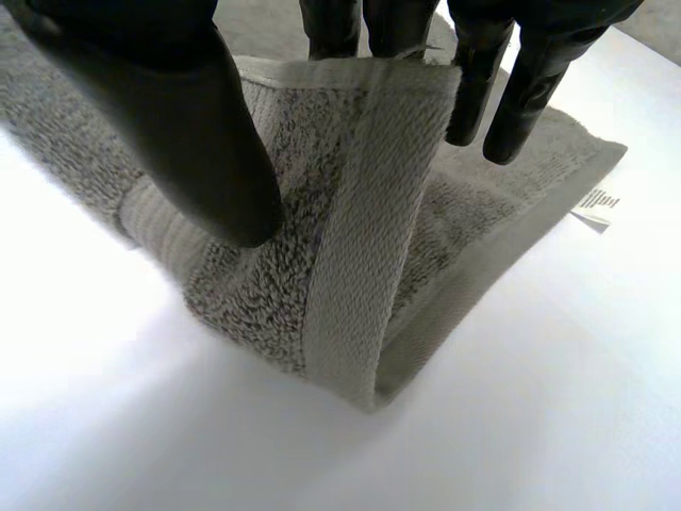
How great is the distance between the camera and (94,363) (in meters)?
0.194

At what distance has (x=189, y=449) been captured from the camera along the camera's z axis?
0.601ft

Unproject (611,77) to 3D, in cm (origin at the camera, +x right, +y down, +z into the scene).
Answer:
(30.7, -19.6, 46.4)

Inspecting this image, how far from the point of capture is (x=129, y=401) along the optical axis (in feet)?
0.618

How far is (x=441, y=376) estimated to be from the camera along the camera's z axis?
217mm

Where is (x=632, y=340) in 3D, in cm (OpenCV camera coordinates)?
(17.6, 5.2, 24.7)

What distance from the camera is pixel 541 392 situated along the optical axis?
22.2cm

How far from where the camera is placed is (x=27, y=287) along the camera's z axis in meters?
0.210

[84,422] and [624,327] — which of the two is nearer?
[84,422]

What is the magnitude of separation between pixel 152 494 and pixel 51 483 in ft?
0.132

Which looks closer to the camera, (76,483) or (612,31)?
(76,483)

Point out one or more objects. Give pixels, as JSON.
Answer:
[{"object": "small white label", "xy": [599, 205]}]

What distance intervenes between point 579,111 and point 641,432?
30.2cm

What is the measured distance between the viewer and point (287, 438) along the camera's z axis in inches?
7.53

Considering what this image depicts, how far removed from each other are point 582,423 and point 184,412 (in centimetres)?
20.1

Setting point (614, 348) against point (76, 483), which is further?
point (614, 348)

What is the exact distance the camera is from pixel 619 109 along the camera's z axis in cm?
42.2

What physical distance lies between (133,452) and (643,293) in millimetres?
306
